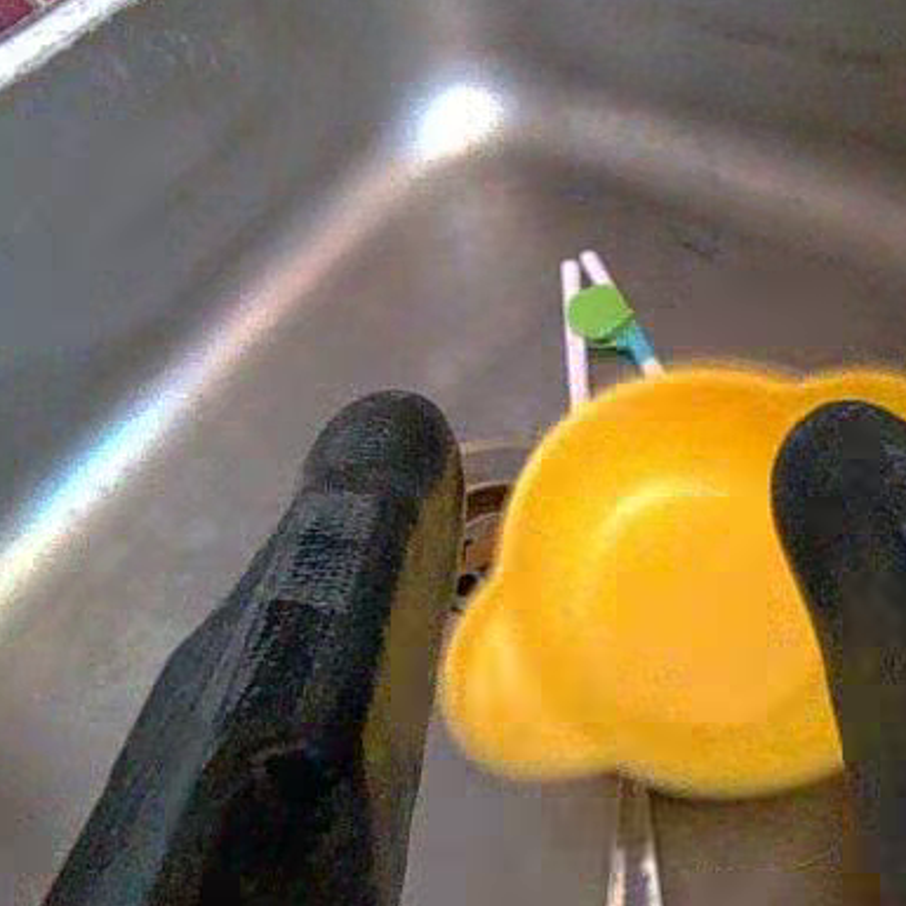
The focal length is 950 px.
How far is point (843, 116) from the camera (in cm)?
34.9
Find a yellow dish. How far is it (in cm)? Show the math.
Location: (638, 641)
Endpoints: (614, 768), (790, 377)
Apparent size = √((790 - 614)² + (768 - 377)²) = 429 px
Actual size ≈ 10.9 cm
Depth = focal length × actual size / apparent size = 950 × 10.9 / 429 = 24.1 cm
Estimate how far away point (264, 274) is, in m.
0.371
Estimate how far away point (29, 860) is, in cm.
27.1
